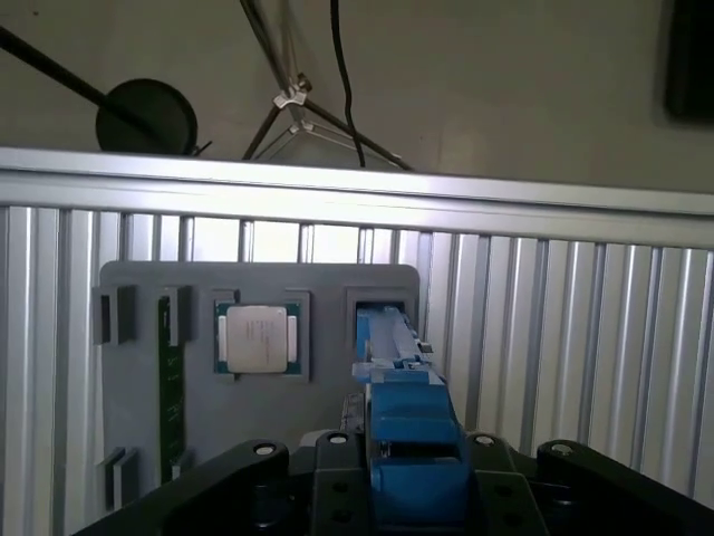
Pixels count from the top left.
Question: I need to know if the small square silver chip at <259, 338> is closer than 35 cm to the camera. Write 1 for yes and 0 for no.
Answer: 1

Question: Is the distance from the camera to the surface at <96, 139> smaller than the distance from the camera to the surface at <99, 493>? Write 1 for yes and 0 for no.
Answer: 0

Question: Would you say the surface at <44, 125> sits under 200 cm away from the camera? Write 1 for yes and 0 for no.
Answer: 1

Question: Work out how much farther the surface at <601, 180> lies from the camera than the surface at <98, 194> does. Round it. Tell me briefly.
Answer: Something like 86 cm.

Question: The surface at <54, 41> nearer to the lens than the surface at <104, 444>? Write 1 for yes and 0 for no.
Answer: 0

